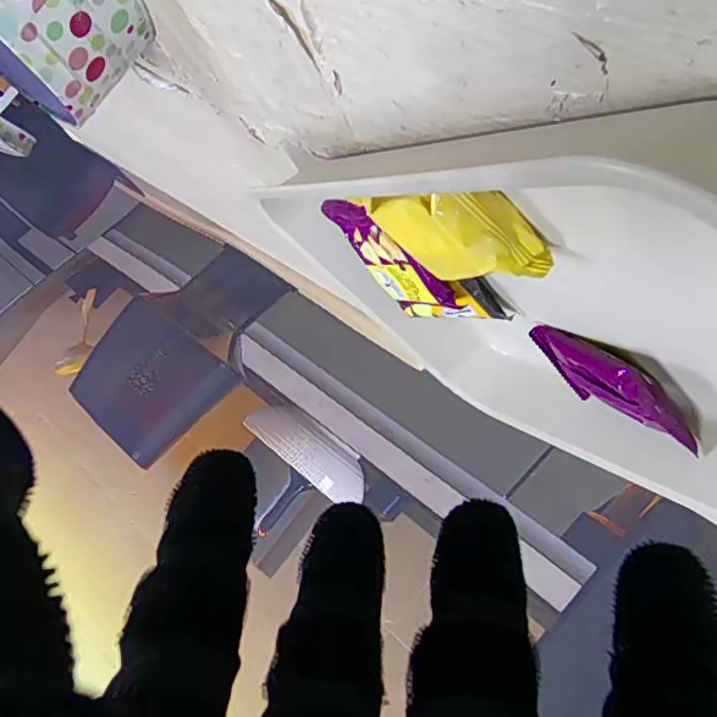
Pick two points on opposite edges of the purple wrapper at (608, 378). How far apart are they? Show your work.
Physical size ~ 7.7 cm
Endpoints: (535, 343), (684, 416)
Size in the image = sqrt((684 - 535)**2 + (416 - 343)**2) = 166 px
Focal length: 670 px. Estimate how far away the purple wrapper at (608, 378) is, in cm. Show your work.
Distance = focal length * physical size / size in the image = 670 * 7.7 / 166 = 31.1 cm
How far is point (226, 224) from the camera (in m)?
0.769
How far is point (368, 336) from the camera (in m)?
0.641
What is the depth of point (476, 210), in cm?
25.6
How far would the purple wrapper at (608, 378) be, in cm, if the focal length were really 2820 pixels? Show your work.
Distance = focal length * physical size / size in the image = 2820 * 7.7 / 166 = 130.8 cm
